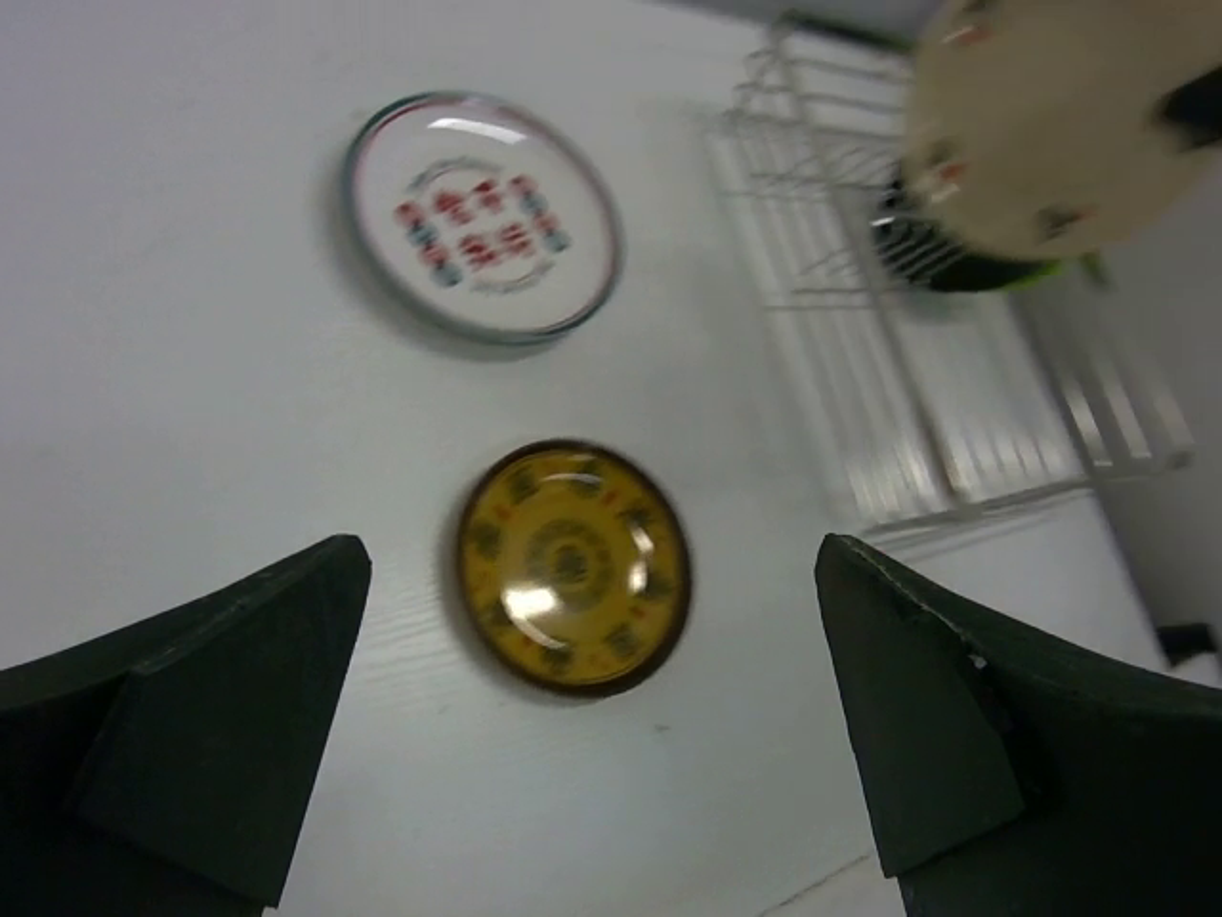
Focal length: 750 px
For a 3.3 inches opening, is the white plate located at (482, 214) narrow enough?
No
